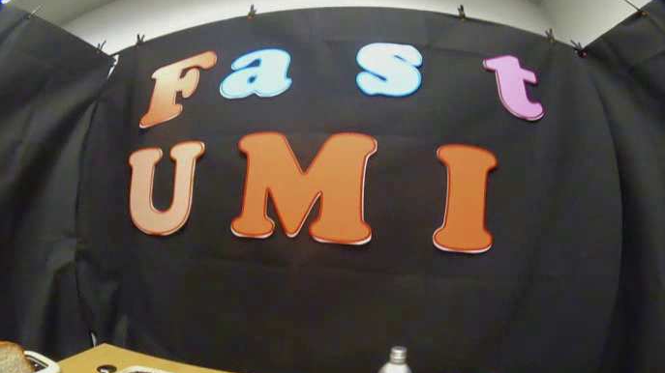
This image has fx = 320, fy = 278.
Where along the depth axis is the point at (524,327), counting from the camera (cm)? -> 63.5 cm
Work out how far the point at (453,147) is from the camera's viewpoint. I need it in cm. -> 78.7 cm
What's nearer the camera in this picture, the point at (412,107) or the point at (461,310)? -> The point at (461,310)
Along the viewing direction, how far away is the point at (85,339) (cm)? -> 75.6 cm
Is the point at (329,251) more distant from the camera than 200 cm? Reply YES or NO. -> NO
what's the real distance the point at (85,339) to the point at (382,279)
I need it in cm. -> 107.2 cm
